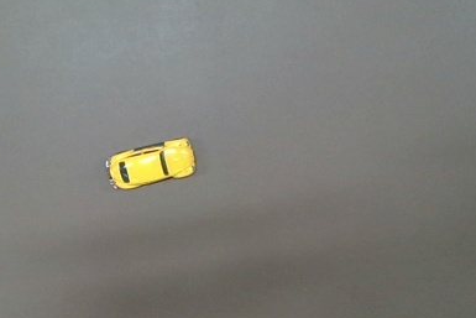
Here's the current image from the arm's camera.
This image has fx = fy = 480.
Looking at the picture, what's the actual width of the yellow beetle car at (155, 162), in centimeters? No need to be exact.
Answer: Approximately 5 cm.
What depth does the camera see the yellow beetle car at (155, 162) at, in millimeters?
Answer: Approximately 580 mm.
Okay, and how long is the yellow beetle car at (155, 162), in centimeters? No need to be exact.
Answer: Approximately 11 cm.
